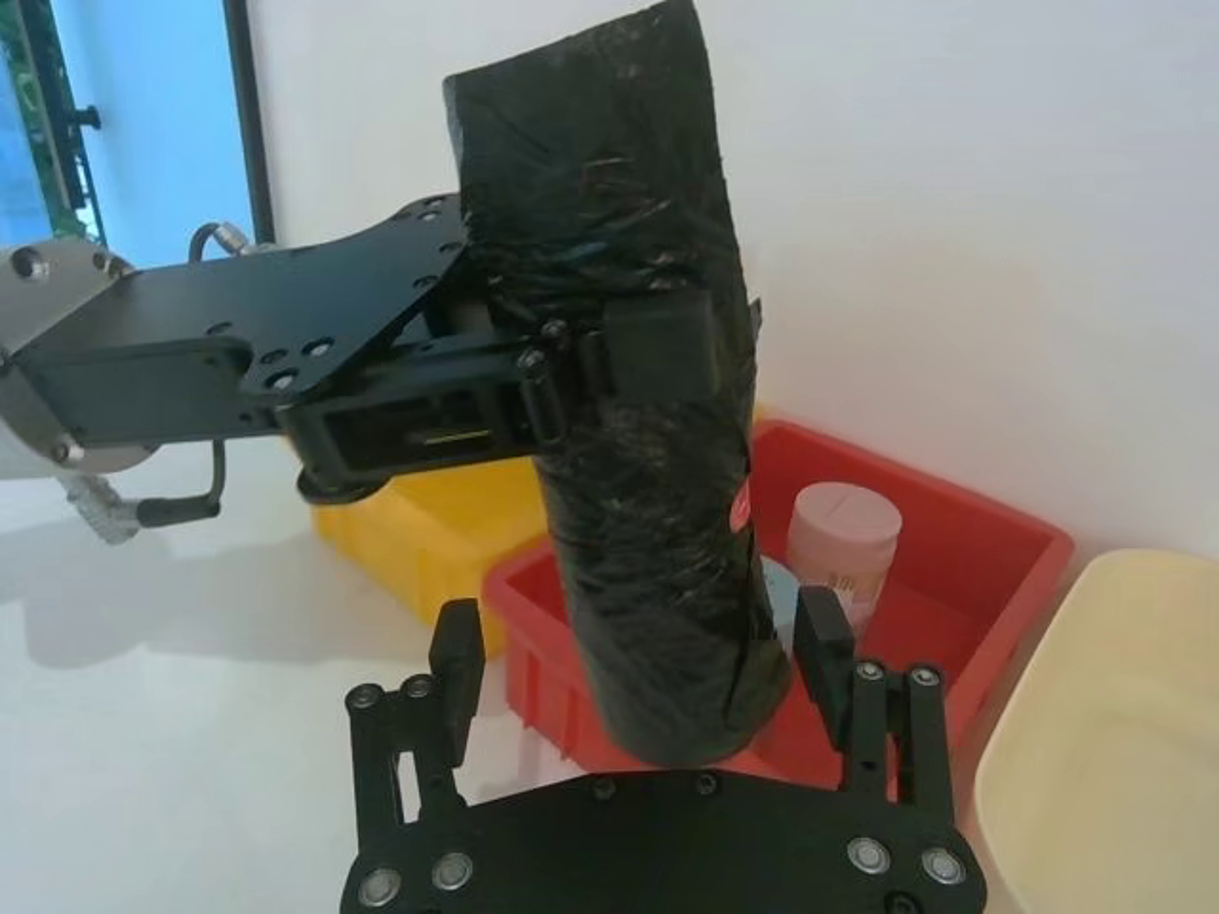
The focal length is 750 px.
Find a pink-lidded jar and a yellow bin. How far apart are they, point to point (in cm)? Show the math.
Pink-lidded jar: at (844, 528), depth ≈ 33.6 cm
Yellow bin: at (429, 534), depth ≈ 33.6 cm
Gap in the image plane ≈ 18.6 cm
Depth gap = 33.6 − 33.6 = 0.0 cm
Straight-line distance = √(gap in the image plane² + depth gap²) = √(18.6² + 0.0²) = 18.6 cm
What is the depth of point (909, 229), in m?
0.384
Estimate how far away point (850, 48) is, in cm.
37.2
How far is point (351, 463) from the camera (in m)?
0.128
